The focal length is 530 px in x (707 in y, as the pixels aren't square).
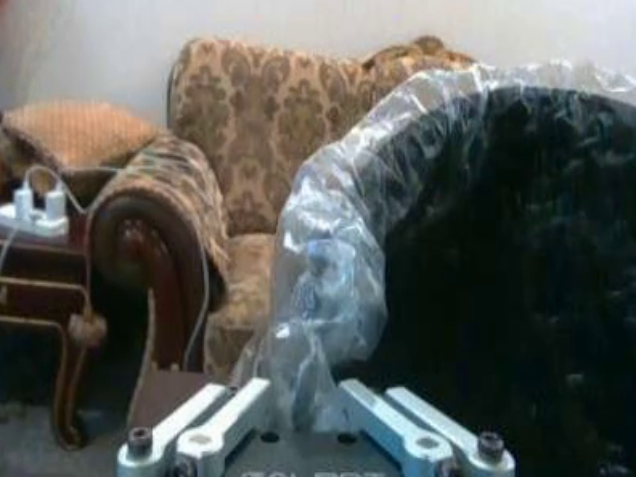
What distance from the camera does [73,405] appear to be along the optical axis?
151.7 cm

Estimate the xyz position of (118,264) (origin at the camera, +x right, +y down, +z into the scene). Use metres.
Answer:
(-0.533, 0.050, 1.341)

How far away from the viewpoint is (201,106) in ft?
6.146

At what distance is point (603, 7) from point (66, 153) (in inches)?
88.44

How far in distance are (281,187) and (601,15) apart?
5.080 ft

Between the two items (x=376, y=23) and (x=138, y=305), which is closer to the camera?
(x=138, y=305)

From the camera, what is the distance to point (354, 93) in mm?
1983

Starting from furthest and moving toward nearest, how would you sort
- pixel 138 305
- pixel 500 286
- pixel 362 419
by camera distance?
pixel 138 305, pixel 500 286, pixel 362 419

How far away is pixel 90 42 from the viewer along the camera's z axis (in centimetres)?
206.4

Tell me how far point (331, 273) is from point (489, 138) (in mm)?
116

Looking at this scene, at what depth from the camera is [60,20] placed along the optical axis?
6.655 ft

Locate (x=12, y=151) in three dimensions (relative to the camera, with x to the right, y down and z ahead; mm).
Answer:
(-1044, -221, 1668)

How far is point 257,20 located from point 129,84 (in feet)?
1.914

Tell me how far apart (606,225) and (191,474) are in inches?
8.38

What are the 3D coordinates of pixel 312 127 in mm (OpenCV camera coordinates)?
(-27, -316, 1948)

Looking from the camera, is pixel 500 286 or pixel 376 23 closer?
pixel 500 286

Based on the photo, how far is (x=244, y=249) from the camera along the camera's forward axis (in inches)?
69.44

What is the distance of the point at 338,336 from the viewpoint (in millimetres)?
171

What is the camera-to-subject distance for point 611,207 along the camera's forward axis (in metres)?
0.253

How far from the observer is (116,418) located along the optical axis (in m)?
1.667

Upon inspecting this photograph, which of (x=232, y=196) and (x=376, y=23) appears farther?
(x=376, y=23)

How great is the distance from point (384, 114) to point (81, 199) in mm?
1504

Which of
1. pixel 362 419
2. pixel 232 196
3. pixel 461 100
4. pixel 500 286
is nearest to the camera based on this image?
pixel 362 419
